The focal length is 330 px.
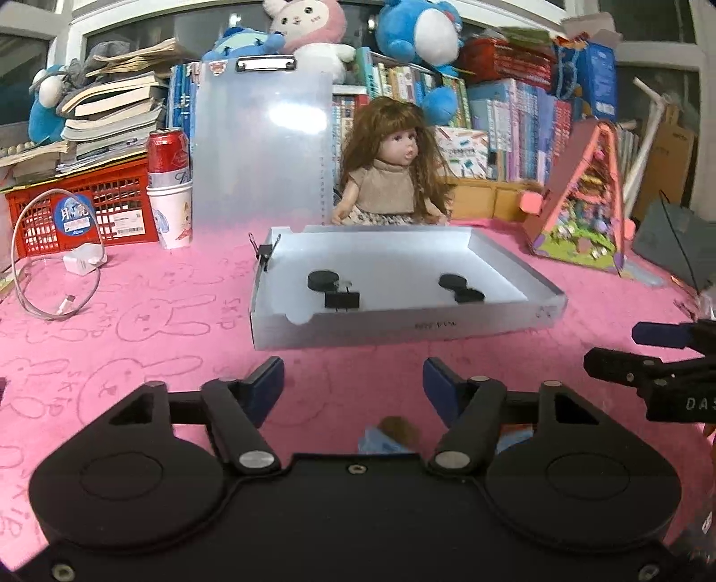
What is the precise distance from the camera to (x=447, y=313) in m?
0.271

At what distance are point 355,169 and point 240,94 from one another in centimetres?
23.0

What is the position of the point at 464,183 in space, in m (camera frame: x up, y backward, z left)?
(0.192, -0.609, -0.210)

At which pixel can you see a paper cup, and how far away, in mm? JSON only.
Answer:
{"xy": [170, 192], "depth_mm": 427}

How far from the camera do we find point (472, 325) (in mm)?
282

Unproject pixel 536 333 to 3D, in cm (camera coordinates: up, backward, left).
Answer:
(-5.1, -29.7, -17.9)

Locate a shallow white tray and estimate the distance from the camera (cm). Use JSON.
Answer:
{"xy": [403, 325], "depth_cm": 26.8}

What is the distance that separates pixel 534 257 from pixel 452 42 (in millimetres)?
487

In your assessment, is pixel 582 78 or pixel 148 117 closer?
pixel 148 117

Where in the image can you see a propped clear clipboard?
[262,143]

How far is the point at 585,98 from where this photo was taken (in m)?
0.592

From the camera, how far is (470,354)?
0.878 ft

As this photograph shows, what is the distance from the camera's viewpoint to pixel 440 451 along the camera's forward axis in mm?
63

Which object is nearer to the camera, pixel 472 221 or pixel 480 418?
pixel 480 418

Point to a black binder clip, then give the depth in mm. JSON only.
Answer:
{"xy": [343, 299], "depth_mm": 316}

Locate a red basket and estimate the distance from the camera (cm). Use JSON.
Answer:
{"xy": [81, 211], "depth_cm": 44.6}

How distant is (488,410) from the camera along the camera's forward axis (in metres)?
0.078

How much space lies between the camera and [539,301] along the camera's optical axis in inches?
11.32

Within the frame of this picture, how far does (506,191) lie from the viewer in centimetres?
62.9

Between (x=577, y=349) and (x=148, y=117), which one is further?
(x=148, y=117)

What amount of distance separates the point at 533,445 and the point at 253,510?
0.188 ft

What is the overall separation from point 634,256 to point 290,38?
869 millimetres

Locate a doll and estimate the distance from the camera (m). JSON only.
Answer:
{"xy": [394, 179], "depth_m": 0.509}
